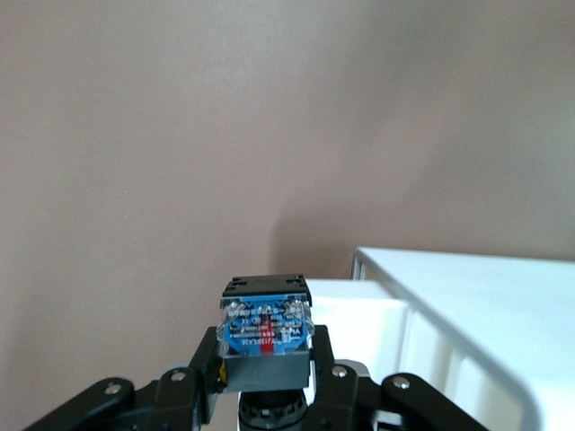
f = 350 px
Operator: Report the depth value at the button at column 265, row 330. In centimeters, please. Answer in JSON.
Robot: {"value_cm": 13.0}
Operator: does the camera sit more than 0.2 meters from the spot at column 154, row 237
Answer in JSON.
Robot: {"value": true}
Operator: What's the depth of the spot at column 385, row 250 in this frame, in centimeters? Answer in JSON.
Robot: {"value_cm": 41.8}
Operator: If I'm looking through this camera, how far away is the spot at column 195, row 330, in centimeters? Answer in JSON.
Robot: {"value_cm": 42.4}
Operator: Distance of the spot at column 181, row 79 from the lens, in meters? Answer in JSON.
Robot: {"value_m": 0.375}
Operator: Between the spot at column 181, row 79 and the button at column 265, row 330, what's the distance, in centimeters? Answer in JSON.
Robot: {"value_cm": 33.0}
